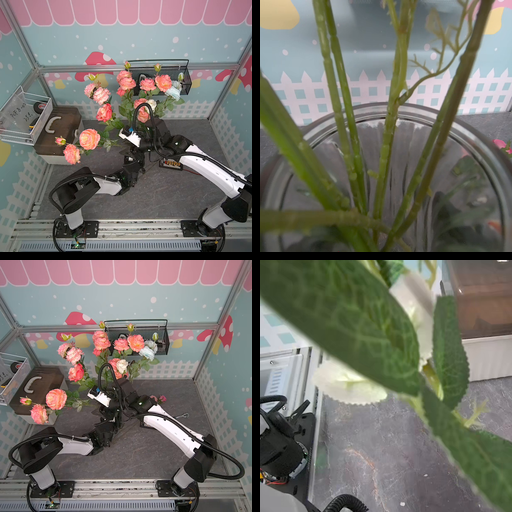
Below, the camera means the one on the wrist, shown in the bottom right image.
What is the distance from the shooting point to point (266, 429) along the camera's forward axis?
36.5 centimetres

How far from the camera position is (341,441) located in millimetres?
507

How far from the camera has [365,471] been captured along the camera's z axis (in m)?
0.452

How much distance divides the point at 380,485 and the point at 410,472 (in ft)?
0.185

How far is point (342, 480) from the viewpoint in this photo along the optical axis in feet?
1.487

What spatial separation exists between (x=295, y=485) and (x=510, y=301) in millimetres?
482

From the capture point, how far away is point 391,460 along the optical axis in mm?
451

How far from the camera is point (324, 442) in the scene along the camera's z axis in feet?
1.689

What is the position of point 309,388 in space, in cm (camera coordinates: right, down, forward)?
(-16.5, 0.9, 61.5)

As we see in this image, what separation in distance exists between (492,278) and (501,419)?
25.0 centimetres

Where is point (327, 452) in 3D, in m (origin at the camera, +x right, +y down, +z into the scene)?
(-0.108, 0.123, 0.498)

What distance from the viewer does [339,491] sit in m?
0.441

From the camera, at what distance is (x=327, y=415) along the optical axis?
1.818 feet

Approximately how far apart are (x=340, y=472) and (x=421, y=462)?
0.150 metres

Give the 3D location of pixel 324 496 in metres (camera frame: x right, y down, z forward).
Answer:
(-0.101, 0.184, 0.442)

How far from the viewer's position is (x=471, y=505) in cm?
36.0
